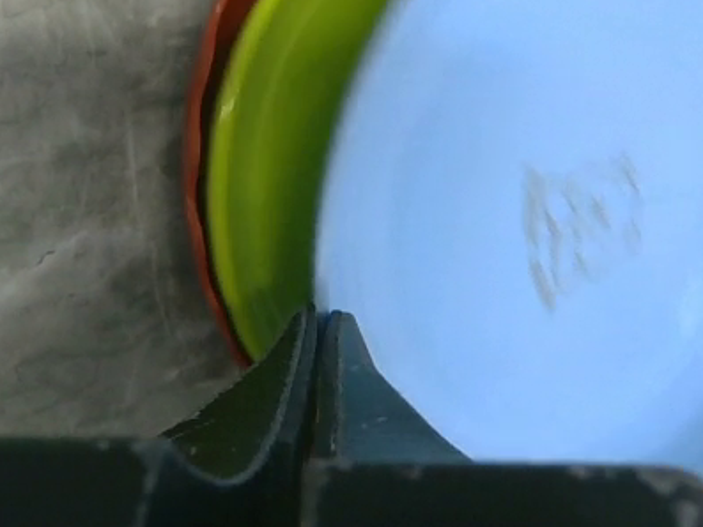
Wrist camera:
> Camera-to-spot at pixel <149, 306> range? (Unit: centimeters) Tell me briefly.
Close to 16.1 cm.
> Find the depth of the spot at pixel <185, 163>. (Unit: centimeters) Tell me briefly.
About 15.7 cm.
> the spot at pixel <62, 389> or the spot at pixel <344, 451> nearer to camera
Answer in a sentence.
The spot at pixel <344, 451> is closest.
